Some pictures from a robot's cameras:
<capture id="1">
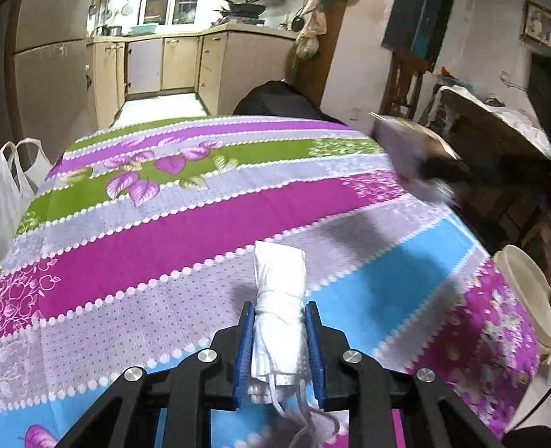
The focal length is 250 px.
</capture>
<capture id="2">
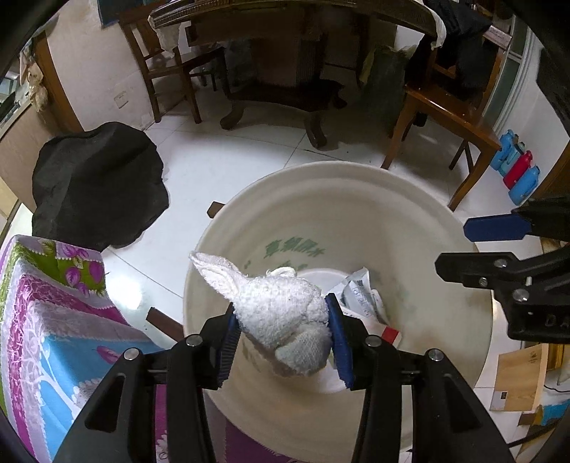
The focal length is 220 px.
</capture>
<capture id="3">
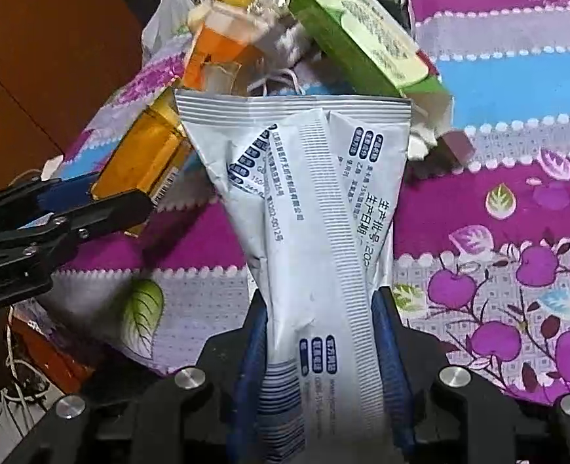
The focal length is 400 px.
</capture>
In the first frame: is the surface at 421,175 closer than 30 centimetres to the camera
yes
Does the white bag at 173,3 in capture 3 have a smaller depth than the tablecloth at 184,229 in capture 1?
no
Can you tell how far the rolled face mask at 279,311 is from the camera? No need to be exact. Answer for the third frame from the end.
11 centimetres
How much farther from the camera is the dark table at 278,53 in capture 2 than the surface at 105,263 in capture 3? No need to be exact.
47 centimetres
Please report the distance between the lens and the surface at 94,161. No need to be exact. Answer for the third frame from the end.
26 centimetres
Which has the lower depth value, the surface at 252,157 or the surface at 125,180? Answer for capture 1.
the surface at 125,180
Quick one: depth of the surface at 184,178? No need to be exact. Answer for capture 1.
25 centimetres
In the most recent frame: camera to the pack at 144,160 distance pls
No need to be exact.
20 centimetres
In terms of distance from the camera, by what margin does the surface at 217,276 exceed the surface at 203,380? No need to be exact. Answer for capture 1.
11 centimetres
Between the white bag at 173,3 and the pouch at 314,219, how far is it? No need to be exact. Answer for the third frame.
74 centimetres
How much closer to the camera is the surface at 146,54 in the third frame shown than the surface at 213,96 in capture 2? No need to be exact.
51 centimetres
